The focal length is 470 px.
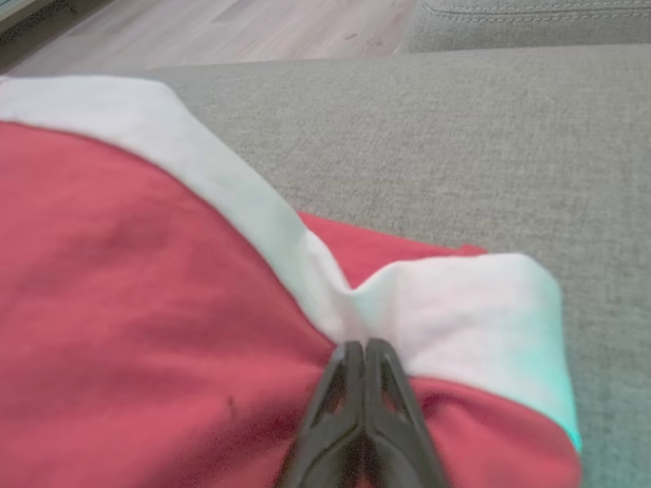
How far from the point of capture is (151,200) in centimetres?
8.9

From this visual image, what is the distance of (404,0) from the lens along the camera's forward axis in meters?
1.358

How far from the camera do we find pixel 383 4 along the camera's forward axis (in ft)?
4.526

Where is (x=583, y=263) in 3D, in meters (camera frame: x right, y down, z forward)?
(0.063, 0.004, 0.112)

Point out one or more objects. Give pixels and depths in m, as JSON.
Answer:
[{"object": "garment", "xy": [32, 318], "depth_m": 0.073}]

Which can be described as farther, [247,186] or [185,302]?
[247,186]

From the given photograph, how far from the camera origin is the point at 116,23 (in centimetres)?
192.3

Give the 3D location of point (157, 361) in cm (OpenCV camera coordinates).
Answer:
(-2.6, 1.8, 7.4)

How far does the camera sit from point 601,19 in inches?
13.21

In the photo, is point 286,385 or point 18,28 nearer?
point 286,385

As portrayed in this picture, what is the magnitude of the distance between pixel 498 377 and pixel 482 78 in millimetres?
164

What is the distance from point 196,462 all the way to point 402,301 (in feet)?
0.165

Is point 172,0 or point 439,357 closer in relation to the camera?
point 439,357

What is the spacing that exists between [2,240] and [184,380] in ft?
0.129

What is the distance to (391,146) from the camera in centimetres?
17.4

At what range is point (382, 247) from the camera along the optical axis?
0.390 ft

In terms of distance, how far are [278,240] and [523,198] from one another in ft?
0.250

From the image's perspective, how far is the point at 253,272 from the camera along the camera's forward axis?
0.093 metres
